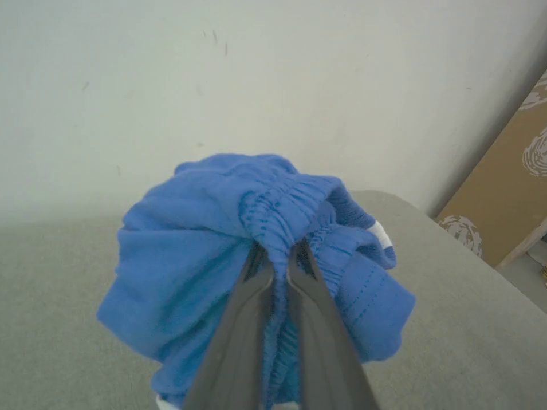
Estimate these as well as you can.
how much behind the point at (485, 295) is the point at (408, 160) around 14.8 in
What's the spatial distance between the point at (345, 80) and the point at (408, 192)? around 19.4 in
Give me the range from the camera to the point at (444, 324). around 12.6 in
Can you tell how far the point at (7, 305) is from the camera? around 9.0 in
